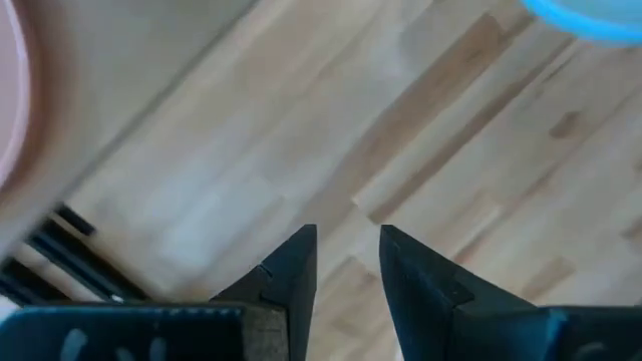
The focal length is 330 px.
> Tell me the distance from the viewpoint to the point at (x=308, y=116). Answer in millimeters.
320 millimeters
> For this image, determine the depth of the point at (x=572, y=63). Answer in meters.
0.339 meters
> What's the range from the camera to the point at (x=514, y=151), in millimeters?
350 millimeters
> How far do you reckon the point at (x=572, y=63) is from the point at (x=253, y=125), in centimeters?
33.9 centimeters
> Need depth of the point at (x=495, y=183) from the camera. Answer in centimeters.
35.4 centimeters
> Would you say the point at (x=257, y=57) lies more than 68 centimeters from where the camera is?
no
